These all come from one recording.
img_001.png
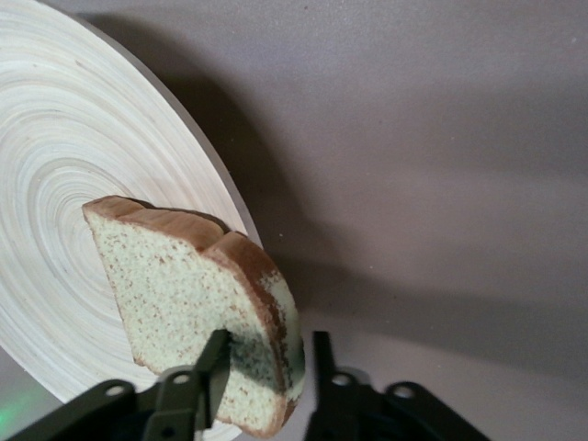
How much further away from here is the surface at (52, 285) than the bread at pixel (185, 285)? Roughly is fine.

0.12 m

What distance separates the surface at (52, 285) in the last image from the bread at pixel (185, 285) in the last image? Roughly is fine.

0.19 m

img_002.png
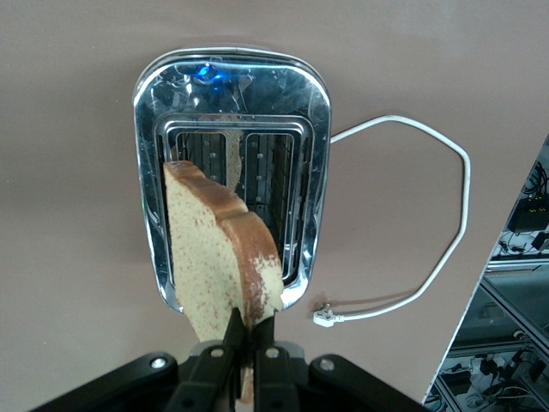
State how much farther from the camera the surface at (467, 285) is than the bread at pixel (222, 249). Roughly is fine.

0.48 m

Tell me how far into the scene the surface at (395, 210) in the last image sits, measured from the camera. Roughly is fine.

0.53 m

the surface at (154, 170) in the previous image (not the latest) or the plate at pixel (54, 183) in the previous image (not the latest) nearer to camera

the surface at (154, 170) in the previous image (not the latest)

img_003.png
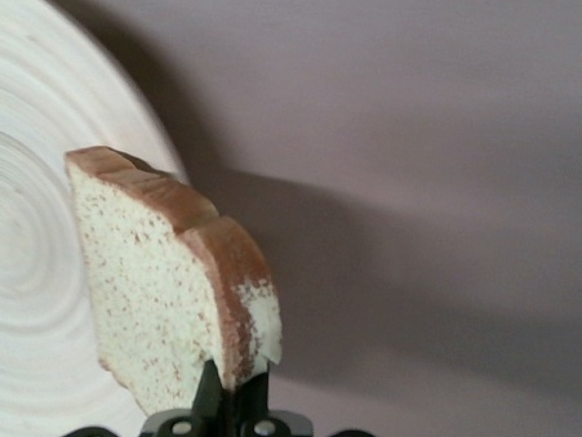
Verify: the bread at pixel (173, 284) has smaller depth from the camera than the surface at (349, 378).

yes

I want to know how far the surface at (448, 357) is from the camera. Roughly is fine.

0.25 m

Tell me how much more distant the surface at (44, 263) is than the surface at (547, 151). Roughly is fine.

0.08 m

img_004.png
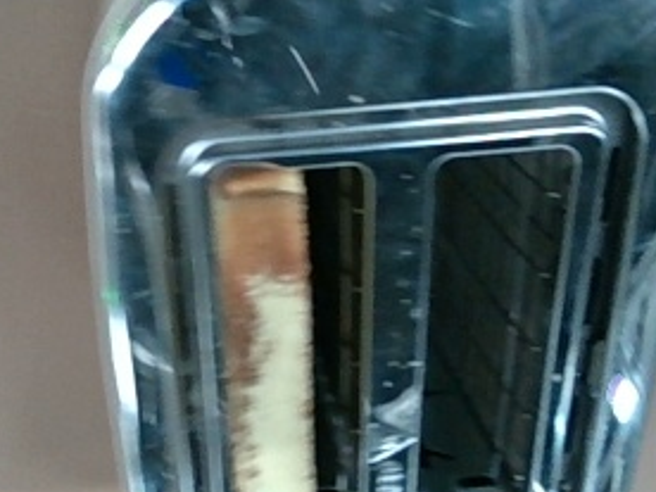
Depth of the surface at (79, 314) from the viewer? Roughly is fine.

0.43 m

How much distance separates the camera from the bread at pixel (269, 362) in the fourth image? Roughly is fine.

0.25 m

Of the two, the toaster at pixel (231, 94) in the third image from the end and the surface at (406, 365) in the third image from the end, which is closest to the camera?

the toaster at pixel (231, 94) in the third image from the end

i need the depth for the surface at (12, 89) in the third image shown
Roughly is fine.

0.24 m

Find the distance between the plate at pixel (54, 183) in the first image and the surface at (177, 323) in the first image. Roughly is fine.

0.14 m

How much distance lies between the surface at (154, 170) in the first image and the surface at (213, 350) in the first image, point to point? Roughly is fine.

0.10 m

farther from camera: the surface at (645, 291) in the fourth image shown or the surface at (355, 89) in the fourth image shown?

the surface at (645, 291) in the fourth image shown

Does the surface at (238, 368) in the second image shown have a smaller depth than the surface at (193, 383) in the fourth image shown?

yes

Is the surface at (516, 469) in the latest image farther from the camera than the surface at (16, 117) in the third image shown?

yes

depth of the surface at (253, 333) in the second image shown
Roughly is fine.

0.14 m

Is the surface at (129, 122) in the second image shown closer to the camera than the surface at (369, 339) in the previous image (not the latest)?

no

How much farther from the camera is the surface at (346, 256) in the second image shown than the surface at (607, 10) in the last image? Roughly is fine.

0.33 m

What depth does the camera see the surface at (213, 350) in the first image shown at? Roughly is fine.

0.14 m

